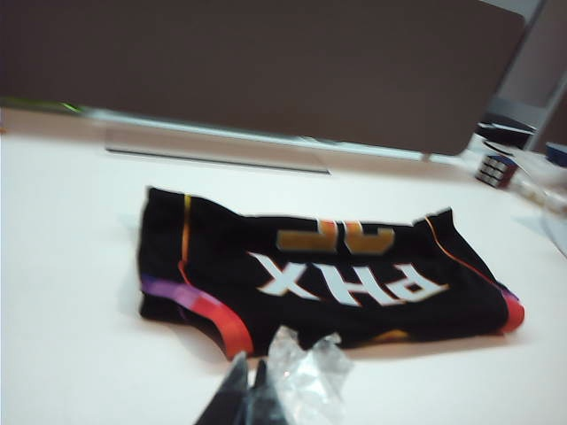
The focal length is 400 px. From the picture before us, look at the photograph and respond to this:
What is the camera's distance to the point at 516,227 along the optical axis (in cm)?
73.1

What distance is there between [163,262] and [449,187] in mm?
655

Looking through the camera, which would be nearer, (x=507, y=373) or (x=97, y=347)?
(x=97, y=347)

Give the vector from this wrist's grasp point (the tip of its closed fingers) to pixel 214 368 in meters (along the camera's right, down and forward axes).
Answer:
(-0.049, 0.081, 0.214)

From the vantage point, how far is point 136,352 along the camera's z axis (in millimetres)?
304

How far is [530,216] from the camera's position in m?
0.802

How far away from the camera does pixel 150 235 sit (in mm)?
421

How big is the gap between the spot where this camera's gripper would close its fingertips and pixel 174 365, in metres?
0.235

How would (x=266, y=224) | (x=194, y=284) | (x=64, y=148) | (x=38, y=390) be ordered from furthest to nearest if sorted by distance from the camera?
(x=64, y=148) > (x=266, y=224) > (x=194, y=284) > (x=38, y=390)

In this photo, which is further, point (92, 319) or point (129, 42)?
point (129, 42)

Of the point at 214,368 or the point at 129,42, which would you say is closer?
the point at 214,368

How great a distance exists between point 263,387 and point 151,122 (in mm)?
735

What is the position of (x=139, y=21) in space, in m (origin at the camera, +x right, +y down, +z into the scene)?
(-0.235, -0.298, 0.628)

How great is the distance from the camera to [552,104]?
1.007 metres

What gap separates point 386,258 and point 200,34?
469mm

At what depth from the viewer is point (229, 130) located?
0.790m

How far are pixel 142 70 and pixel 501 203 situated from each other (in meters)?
0.729

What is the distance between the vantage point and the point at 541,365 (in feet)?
1.337

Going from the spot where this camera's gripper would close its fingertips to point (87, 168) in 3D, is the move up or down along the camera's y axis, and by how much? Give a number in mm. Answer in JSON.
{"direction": "up", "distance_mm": 98}

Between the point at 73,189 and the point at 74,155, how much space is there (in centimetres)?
10.5

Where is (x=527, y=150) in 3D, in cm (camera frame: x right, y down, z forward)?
(61.0, -16.2, 104.3)

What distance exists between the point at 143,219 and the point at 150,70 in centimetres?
35.1

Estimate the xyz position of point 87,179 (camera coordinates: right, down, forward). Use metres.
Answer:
(-0.260, -0.044, 0.515)

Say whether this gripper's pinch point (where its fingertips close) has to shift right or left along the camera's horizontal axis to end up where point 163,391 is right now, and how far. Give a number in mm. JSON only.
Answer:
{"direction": "left", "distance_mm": 80}

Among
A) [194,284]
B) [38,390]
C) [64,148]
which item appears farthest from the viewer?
[64,148]

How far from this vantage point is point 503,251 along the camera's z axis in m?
0.627

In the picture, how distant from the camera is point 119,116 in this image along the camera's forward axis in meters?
0.727
